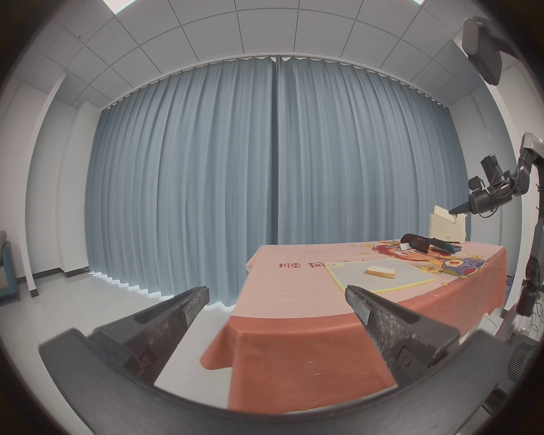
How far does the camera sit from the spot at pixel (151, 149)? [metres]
roughly 1.28 metres
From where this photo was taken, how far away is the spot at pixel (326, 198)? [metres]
roughly 1.21 metres
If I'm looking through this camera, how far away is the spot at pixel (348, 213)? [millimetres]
roughly 1206 millimetres
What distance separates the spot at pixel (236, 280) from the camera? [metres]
roughly 1.28 metres
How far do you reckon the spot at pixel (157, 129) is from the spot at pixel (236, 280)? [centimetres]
roughly 187 centimetres
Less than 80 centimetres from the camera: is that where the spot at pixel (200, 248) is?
no
